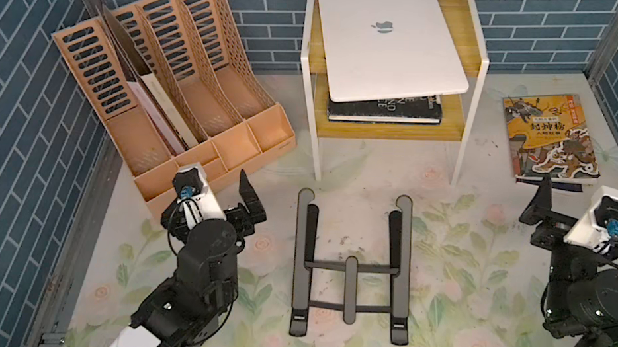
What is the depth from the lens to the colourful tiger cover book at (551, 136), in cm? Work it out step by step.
Physical size ≈ 17.5 cm
Edge pixels: (511, 139), (591, 134)
Apparent size = √((591 - 511)² + (139 - 134)²) = 80 px
Focal length ≈ 490 px
Depth = focal length × physical size / apparent size = 490 × 17.5 / 80 = 107.2 cm
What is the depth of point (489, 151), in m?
1.09
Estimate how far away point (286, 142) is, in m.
1.05
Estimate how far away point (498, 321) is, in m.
0.85
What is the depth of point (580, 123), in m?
1.10
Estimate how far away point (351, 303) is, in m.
0.84
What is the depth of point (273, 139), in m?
1.07
